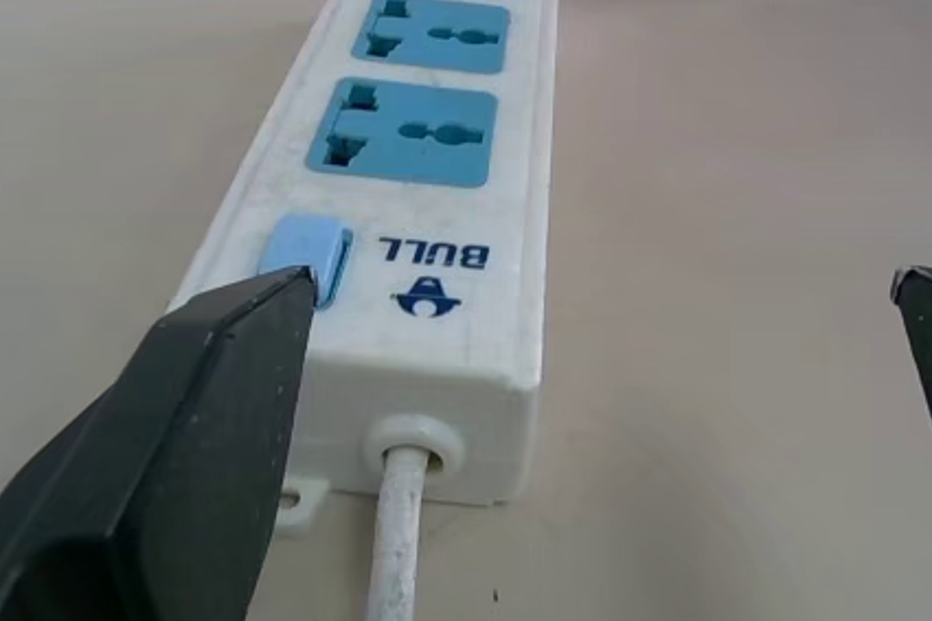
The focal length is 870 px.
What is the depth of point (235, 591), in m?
0.075
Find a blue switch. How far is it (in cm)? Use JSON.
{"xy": [316, 242], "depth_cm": 13.6}
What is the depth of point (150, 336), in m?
0.077
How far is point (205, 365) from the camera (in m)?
0.072
